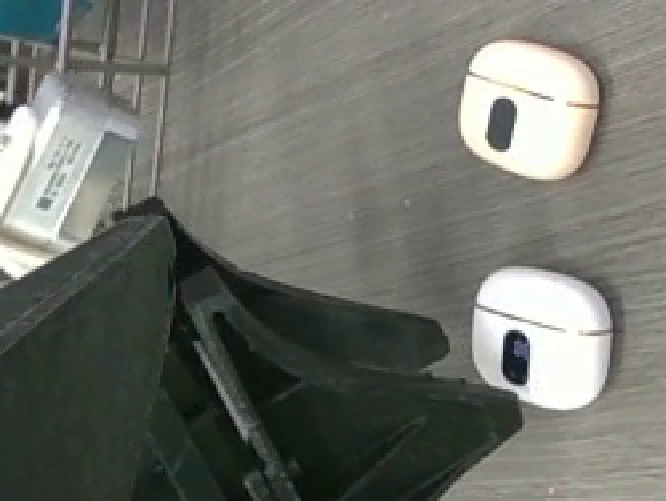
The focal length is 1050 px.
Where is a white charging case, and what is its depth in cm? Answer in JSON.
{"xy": [542, 323], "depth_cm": 34.5}
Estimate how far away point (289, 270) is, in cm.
47.0
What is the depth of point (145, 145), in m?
0.55
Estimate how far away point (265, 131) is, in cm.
48.4
